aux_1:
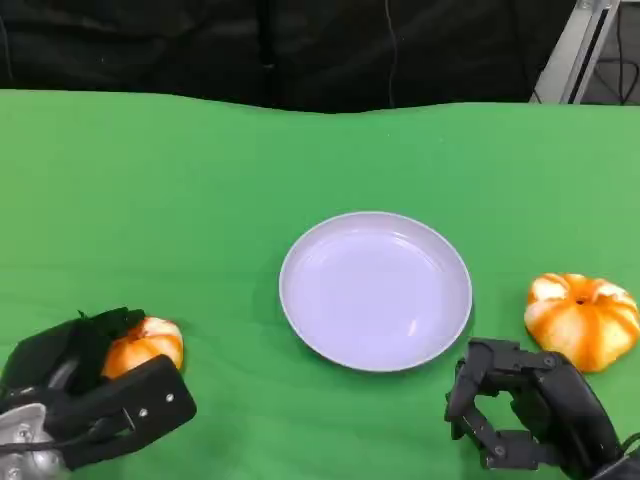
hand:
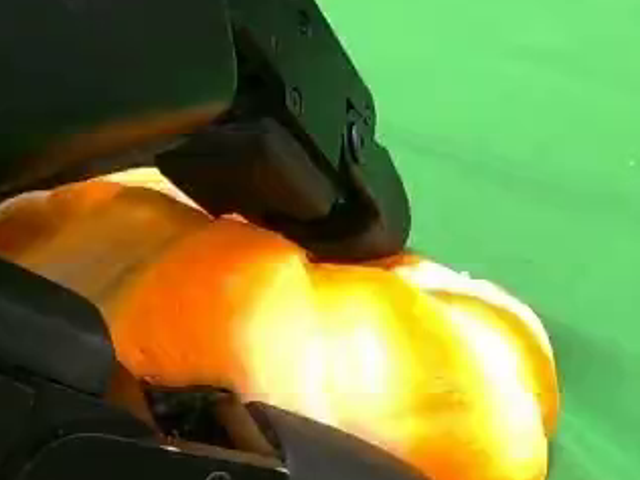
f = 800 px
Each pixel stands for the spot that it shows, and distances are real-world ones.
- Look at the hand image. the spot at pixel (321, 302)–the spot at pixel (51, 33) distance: 7.1 cm.
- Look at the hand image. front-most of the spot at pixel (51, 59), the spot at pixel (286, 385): The spot at pixel (51, 59).
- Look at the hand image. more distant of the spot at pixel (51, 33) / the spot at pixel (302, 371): The spot at pixel (302, 371).
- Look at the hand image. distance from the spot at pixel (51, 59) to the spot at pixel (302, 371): 6.8 cm.
